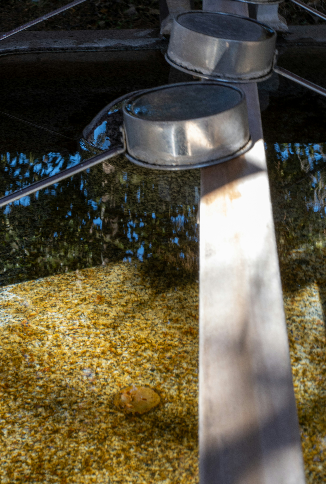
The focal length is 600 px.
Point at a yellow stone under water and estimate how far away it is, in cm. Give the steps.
Location: (137, 400)
Edges: (113, 400), (160, 399)
Size in pixels = √((160 − 113)² + (400 − 399)²) = 47 px
Real size ≈ 3.7 cm
Distance from the camera = focal length × real size / size in pixels = 600 × 3.7 / 47 = 47.2 cm
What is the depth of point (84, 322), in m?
0.54
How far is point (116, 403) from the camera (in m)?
0.47
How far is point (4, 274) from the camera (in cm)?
60.7
